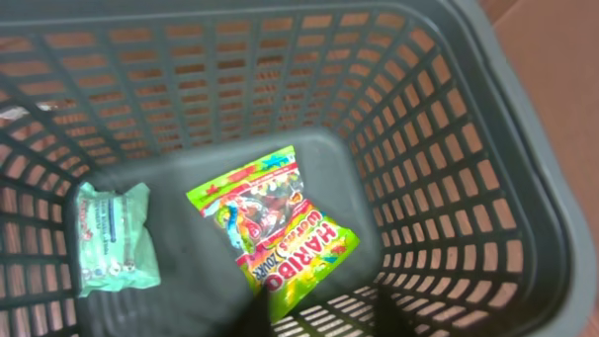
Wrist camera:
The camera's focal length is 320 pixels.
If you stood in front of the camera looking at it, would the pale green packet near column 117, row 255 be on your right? yes
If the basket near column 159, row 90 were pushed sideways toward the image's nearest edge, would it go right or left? left
